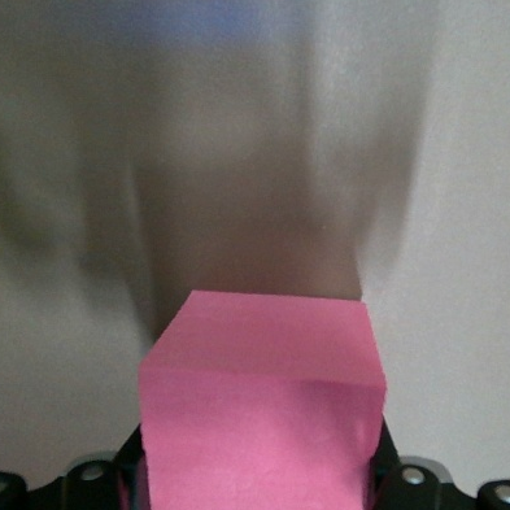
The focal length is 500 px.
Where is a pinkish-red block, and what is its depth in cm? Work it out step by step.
Location: (261, 387)
Endpoints: (142, 425), (380, 425)
Apparent span = 380 - 142 = 238 px
Physical span ≈ 5.7 cm
Depth = focal length * physical span / apparent span = 500 * 5.7 / 238 = 12.0 cm
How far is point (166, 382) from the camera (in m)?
0.117
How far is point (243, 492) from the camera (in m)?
0.124
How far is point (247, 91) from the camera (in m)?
0.139
